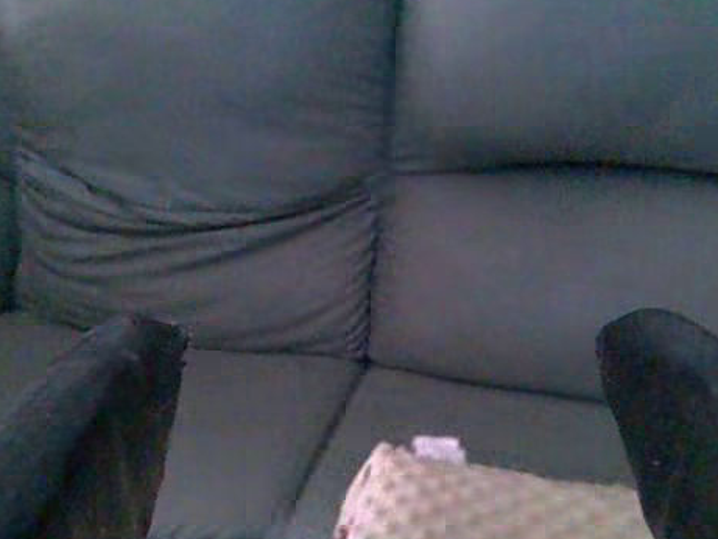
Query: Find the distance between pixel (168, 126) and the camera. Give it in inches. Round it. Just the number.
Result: 30
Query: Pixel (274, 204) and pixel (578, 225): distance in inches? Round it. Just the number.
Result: 14
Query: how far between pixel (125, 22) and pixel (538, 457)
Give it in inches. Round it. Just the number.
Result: 26
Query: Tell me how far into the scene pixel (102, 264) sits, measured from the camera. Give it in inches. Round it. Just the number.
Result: 32
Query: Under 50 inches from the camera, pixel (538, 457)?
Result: yes
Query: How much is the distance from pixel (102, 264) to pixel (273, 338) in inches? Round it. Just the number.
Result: 10
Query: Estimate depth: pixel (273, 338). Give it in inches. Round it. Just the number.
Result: 31
